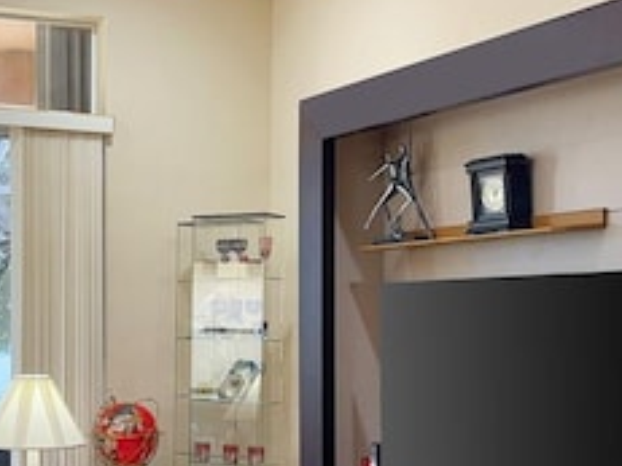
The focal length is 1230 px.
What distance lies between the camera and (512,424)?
4535 millimetres

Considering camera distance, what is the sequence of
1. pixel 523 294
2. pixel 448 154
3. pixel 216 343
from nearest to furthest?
pixel 523 294
pixel 448 154
pixel 216 343

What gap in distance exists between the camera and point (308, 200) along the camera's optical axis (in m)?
5.67

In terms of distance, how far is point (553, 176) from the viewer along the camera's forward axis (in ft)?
16.0

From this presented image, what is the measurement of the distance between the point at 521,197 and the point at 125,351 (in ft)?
7.99

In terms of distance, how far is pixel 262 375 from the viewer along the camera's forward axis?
21.0ft

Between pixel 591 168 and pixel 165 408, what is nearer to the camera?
pixel 591 168

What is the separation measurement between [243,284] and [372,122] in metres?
1.43

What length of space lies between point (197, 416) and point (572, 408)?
2.66 m

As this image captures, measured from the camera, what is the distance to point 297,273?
6364mm

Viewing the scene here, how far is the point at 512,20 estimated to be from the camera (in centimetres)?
521

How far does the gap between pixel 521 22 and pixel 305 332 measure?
1615 mm

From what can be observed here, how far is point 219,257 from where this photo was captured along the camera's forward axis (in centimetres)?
646

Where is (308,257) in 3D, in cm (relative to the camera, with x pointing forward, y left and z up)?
(565, 2, -11)

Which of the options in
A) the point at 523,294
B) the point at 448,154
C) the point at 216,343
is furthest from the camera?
the point at 216,343

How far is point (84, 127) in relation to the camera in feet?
20.7

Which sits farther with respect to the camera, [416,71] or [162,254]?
[162,254]

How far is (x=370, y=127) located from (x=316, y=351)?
1.02 metres

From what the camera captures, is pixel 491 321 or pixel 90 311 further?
pixel 90 311

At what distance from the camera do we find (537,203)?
4.96 meters

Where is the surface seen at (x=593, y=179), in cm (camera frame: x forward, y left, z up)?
(470, -101, 19)

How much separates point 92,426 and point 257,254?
1233 millimetres

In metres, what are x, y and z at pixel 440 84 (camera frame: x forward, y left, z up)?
(4.95, -0.49, 0.57)
